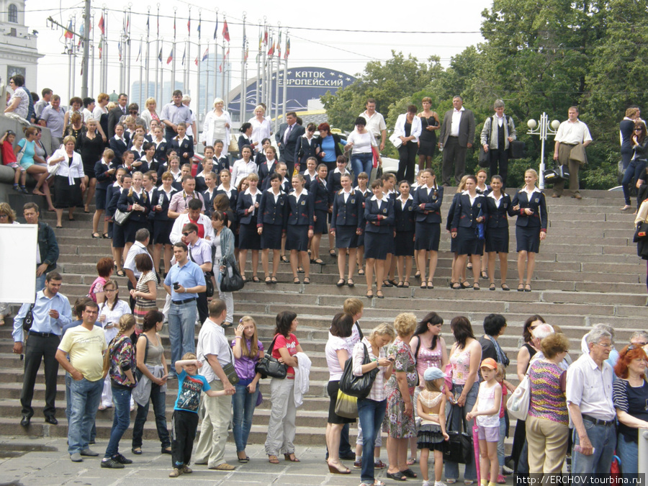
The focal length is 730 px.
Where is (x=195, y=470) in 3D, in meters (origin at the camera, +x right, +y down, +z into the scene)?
(-1.33, 2.36, 7.57)

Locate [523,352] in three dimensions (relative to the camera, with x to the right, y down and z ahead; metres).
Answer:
(2.04, 1.12, 7.44)

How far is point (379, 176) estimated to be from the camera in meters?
16.4

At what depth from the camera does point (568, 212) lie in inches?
607

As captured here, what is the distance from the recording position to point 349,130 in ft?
209

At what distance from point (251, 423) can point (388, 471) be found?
70.2 inches

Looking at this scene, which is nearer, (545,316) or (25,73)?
(545,316)

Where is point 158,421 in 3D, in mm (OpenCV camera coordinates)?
(-1849, 1998, 8156)

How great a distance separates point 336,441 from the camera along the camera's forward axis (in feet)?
24.6

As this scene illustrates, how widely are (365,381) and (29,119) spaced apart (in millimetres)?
11635

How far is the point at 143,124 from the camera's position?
1658cm

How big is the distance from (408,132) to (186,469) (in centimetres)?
999

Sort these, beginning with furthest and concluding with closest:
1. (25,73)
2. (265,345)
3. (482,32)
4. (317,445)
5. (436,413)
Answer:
(25,73), (482,32), (265,345), (317,445), (436,413)

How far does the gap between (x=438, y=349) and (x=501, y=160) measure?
873 centimetres

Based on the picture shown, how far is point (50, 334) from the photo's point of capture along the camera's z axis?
351 inches

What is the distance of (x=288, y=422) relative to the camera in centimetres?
797

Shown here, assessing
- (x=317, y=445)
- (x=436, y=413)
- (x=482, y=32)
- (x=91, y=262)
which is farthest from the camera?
(x=482, y=32)

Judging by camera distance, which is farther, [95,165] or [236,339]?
[95,165]

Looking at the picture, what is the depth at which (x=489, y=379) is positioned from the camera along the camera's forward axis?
7.02 meters

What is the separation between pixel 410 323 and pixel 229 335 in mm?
4101

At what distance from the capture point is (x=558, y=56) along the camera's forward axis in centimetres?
3794

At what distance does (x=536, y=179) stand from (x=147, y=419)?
7.27 metres

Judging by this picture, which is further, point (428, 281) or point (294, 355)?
point (428, 281)
